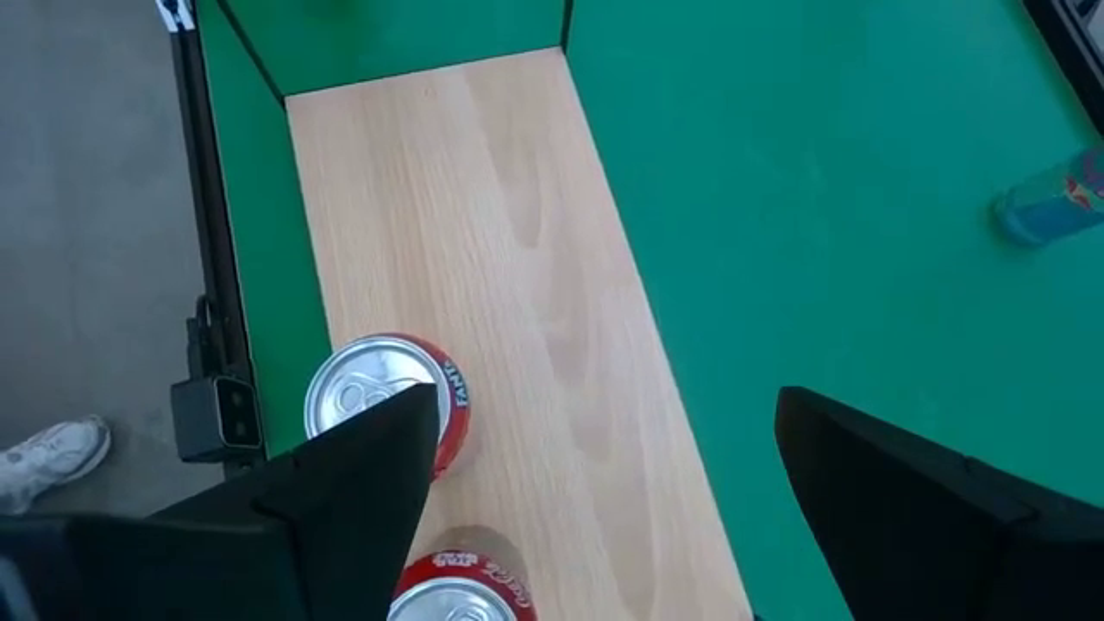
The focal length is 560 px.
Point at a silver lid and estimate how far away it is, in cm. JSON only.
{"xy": [454, 592], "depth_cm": 20.0}
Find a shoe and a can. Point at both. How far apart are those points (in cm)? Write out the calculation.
Shoe: at (62, 451), depth ≈ 96.5 cm
Can: at (392, 361), depth ≈ 21.9 cm
Gap across the image ≈ 82.3 cm
Depth gap = 96.5 − 21.9 = 74.6 cm
Distance = √(gap across the image² + depth gap²) = √(82.3² + 74.6²) = 111.1 cm
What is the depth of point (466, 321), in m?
0.35
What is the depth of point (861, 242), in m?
0.44
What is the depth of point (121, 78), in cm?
126.3
